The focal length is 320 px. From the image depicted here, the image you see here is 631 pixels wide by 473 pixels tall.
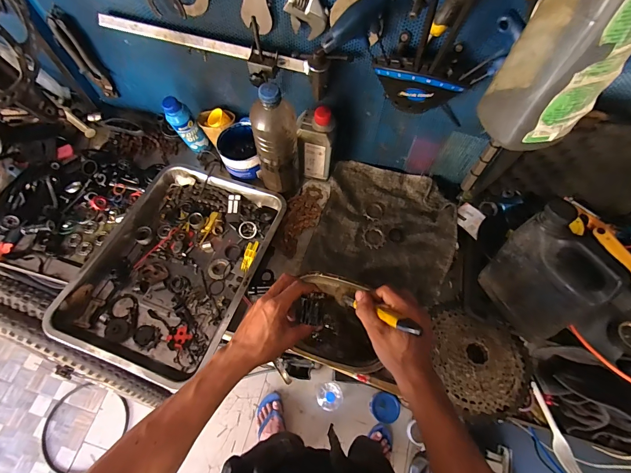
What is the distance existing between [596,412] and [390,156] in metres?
0.547

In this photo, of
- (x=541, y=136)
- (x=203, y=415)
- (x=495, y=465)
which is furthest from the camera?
(x=495, y=465)

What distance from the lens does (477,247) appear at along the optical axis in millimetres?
610

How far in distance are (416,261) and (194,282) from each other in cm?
43.5

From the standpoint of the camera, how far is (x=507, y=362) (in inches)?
21.01

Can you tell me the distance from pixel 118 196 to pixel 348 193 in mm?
501

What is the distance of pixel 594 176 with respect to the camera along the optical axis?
22.00 inches

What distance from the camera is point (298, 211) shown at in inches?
27.24

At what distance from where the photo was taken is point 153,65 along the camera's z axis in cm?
64.2

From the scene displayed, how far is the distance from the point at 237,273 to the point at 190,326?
12.3cm

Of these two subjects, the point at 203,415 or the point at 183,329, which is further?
the point at 183,329

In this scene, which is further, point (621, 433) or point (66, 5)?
point (66, 5)

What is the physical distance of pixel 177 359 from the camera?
54.0 centimetres

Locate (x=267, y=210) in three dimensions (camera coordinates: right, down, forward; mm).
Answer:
(-104, -56, 695)

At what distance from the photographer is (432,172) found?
690 mm

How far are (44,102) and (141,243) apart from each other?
27.7 centimetres

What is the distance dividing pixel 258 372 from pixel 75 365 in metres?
0.705

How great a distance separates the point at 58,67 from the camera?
27.52 inches

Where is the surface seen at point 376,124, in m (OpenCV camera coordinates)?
(0.117, -0.215, 0.620)

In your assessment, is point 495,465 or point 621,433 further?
point 495,465

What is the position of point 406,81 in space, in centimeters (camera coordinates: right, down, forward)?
(13.5, -23.0, 48.0)

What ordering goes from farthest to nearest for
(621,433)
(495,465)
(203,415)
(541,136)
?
(495,465) → (621,433) → (203,415) → (541,136)

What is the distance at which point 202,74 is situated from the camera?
2.042 feet
